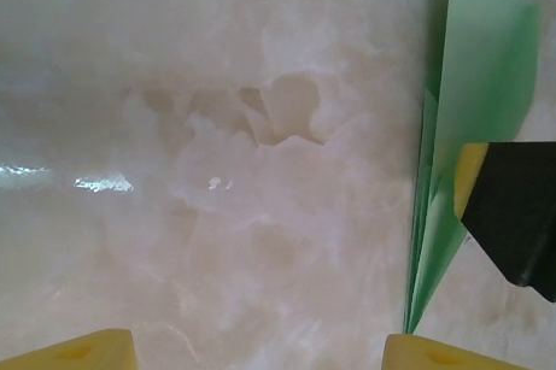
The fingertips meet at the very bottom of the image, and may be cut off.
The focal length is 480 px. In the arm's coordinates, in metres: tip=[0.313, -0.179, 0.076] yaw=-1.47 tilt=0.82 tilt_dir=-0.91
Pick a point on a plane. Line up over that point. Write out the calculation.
Plane: pixel (475, 93)
Going straight down, the gripper lands at: (114, 286)
Error right in the image ≈ 0.214 m
Error up in the image ≈ 0.075 m
Image right, in the arm's axes = (cos(yaw), sin(yaw)) = (cos(-1.47), sin(-1.47)) = (0.101, -0.995)
Image up, in the arm's axes = (-sin(yaw), cos(yaw)) = (0.995, 0.101)
Move = error right · image right + error up · image up = 0.214 · (0.101, -0.995) + 0.075 · (0.995, 0.101) = (0.096, -0.205) m
Goal = tip + move = (0.313, -0.179) + (0.096, -0.205) = (0.409, -0.384) m
Length of the move = √(0.096² + (-0.205)²) = 0.226 m
Already lined up (within 0.02 m)? 0.226 ≥ 0.02, so no
